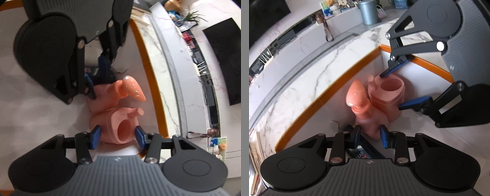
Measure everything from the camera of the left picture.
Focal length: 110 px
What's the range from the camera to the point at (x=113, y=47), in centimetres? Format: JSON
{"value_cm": 14.2}
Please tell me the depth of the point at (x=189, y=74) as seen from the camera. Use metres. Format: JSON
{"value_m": 1.303}
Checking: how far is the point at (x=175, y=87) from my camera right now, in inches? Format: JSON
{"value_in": 52.3}
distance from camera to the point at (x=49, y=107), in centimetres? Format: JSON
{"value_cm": 15.0}
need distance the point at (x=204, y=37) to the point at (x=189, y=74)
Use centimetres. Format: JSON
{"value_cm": 77.0}
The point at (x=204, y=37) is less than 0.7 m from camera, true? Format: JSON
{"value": false}
